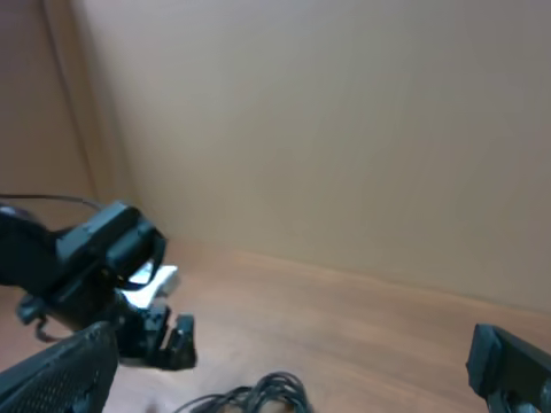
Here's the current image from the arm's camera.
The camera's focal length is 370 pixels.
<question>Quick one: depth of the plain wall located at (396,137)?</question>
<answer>59.9 centimetres</answer>
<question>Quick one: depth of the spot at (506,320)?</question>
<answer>55.6 centimetres</answer>
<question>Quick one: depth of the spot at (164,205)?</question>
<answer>106.6 centimetres</answer>
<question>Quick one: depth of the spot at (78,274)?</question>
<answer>35.5 centimetres</answer>
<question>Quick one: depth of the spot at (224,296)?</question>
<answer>74.1 centimetres</answer>
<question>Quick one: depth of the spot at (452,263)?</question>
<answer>61.9 centimetres</answer>
